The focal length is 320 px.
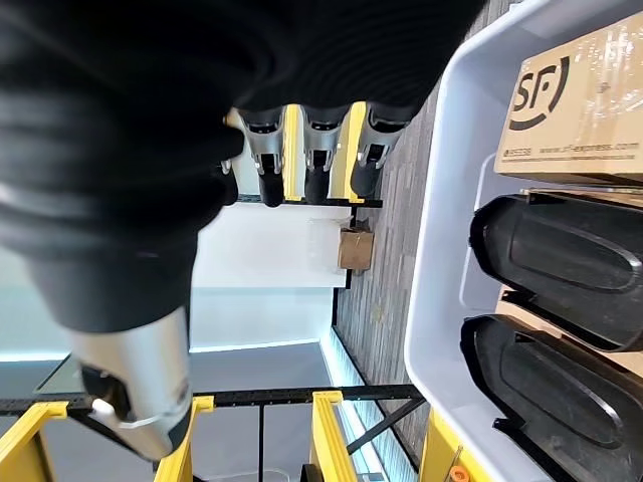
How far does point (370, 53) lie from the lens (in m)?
0.068

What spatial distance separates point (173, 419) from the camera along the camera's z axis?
0.276ft

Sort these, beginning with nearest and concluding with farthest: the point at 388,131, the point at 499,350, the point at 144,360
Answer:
1. the point at 144,360
2. the point at 388,131
3. the point at 499,350

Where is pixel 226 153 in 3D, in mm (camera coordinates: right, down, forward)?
(-16, -20, 62)

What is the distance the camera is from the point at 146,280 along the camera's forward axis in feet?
0.200

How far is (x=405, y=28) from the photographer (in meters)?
0.063

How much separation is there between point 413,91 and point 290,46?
0.039m

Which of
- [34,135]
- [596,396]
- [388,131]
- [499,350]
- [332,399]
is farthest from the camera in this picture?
[332,399]

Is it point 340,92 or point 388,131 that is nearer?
point 340,92

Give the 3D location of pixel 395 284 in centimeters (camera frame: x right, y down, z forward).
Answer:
(43.0, 13.7, 153.1)

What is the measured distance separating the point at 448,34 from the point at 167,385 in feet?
0.333

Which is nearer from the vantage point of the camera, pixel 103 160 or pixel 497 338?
pixel 103 160

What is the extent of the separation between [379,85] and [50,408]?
110.5 cm

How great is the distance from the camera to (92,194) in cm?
5.0

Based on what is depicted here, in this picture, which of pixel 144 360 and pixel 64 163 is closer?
pixel 64 163

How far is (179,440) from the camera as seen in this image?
0.090 m

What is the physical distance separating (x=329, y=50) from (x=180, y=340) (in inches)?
2.85

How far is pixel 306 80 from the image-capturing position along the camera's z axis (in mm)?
72

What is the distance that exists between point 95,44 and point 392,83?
2.48 inches

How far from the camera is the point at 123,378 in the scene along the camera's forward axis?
71 mm

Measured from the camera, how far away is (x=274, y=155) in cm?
15.2

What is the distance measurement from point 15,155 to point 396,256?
5.049 ft

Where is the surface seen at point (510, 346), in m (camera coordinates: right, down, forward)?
(0.265, 0.118, 0.414)
